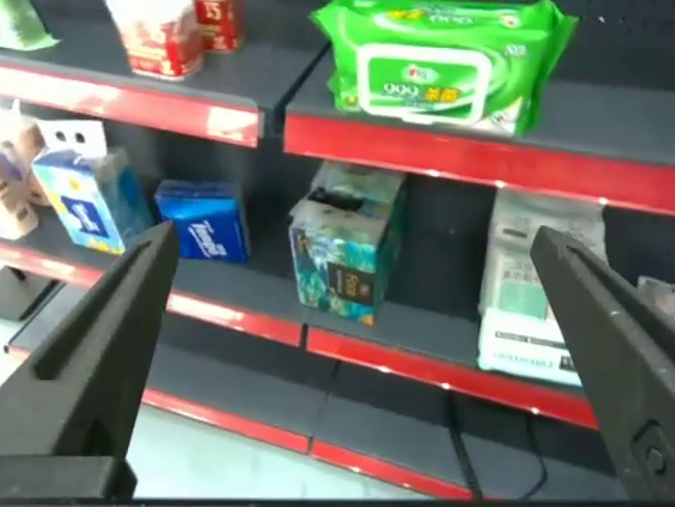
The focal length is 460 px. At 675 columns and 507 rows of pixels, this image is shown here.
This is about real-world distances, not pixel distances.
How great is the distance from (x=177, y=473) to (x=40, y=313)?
55.5 cm

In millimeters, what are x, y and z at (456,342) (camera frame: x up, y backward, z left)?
(-142, -739, -190)

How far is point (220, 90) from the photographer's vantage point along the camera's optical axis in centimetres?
49.8

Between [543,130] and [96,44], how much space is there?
1.785ft

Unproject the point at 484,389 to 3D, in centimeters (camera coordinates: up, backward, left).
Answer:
(-20.6, -70.3, -22.3)

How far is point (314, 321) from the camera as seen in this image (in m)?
0.76

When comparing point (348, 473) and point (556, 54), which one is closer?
point (556, 54)

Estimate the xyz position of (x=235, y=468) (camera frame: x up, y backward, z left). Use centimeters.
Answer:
(-51.6, -109.8, 24.3)

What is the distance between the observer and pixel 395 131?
45.7 centimetres

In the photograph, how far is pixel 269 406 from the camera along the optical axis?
3.343ft

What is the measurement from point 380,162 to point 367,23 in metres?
0.13

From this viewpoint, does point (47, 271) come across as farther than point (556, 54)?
Yes

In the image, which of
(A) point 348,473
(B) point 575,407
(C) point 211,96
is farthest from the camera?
(A) point 348,473

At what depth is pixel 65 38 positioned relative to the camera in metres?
0.60

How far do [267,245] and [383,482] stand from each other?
615 mm

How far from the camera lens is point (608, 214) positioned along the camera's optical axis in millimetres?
809

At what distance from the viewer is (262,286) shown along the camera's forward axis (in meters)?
0.82

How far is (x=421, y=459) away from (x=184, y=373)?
558mm

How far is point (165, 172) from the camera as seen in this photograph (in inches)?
39.41

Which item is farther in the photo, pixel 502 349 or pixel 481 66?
pixel 502 349

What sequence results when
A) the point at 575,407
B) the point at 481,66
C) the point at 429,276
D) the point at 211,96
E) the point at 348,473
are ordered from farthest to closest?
1. the point at 348,473
2. the point at 429,276
3. the point at 575,407
4. the point at 211,96
5. the point at 481,66

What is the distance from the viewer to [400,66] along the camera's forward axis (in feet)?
1.35

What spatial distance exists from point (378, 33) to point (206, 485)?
3.478 ft
